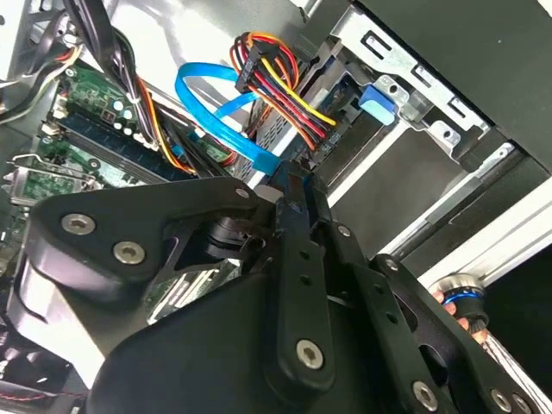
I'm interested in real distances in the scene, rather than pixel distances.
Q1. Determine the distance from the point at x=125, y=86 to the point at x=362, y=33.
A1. 17.0 cm

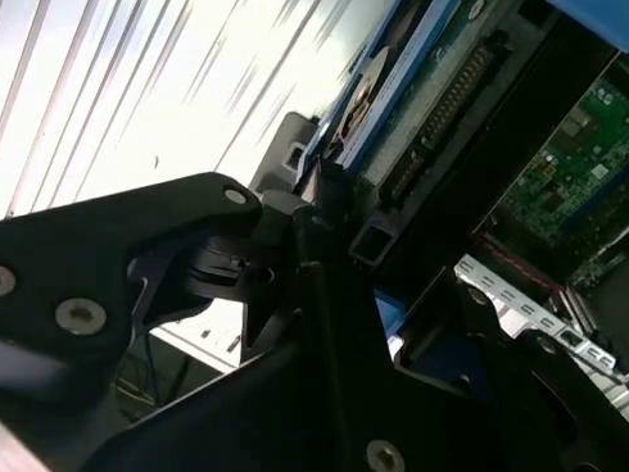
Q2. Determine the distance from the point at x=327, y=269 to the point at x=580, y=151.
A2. 47.8 cm

